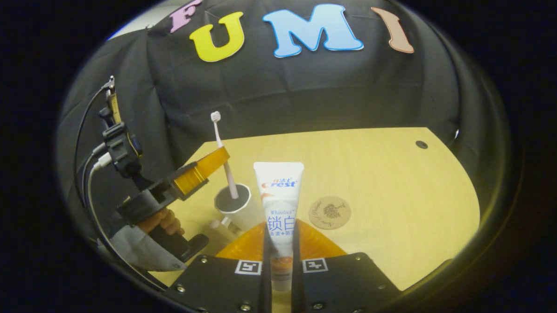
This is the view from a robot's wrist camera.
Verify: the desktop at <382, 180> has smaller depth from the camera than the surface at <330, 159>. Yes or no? Yes
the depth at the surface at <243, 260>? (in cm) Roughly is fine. About 8 cm
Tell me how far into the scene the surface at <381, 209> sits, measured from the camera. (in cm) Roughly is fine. About 25 cm
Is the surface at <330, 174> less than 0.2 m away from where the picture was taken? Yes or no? No
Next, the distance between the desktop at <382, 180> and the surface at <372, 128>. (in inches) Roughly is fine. About 13 in
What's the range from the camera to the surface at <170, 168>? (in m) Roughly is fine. About 0.83 m
